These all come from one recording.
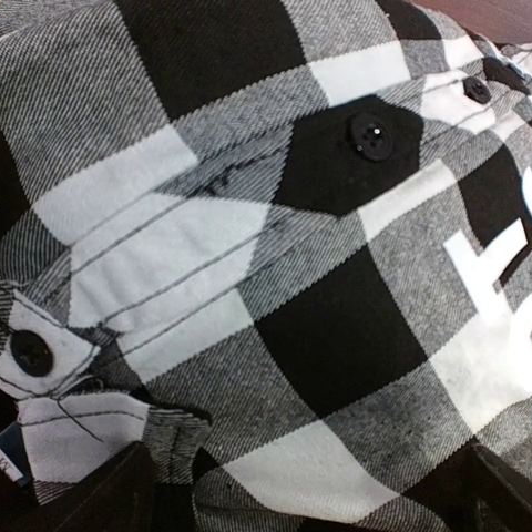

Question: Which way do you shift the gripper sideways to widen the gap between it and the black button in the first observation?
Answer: left

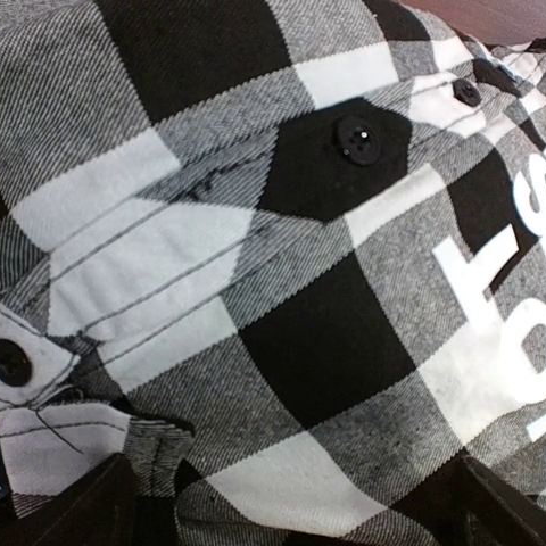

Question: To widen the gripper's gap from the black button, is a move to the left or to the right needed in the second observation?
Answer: left

